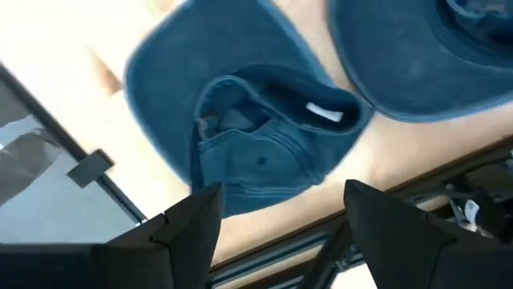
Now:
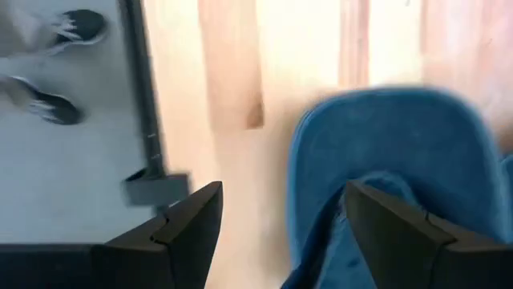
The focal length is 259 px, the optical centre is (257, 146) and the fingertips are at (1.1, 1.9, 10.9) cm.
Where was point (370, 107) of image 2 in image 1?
[185, 24]
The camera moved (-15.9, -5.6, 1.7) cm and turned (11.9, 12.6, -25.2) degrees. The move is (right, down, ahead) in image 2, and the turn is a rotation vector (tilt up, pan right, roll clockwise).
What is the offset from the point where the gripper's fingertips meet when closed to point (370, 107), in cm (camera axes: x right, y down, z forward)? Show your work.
Match in image 1: (185, 24)
Lens distortion: small
Without the rotation = (185, 24) rotated by (-11.9, -12.6, 25.2) degrees = (178, 48)
Shift in x = 178 - 370 = -192 px
Pixels from centre = 178 - 257 = -79 px
Depth = (focal length * move right - pixels from centre * move ahead) / shift = (259 * (-15.9) - (-79) * 1.7) / (-192) = (-4118.1 - (-134.3)) / (-192) = -3983.8 / (-192) = 20.7 cm
Right of the camera = (x - centre x) * depth / focal length = (370 - 257) * 20.7 / 259 = 9.0 cm
Down from the camera = (y - centre y) * depth / focal length = (107 - 146) * 20.7 / 259 = -3.1 cm
From the fingertips = (right, down, depth) - fingertips = (9.0, -3.1, 20.7) - (1.1, 1.9, 10.9) = (7.9, -5.0, 9.8) cm
If I closed now, would that point be between the fingertips? no
